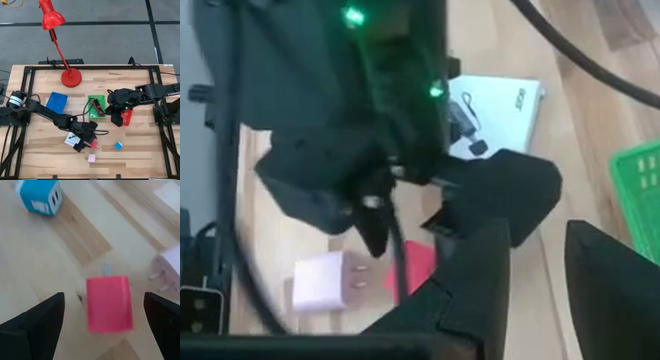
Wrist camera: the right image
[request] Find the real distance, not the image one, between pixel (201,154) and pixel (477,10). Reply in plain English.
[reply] Approximately 153.2 cm.
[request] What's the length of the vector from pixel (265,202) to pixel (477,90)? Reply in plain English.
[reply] 22.0 cm
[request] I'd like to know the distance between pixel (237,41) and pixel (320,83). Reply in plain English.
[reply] Around 3.3 cm, point to point.
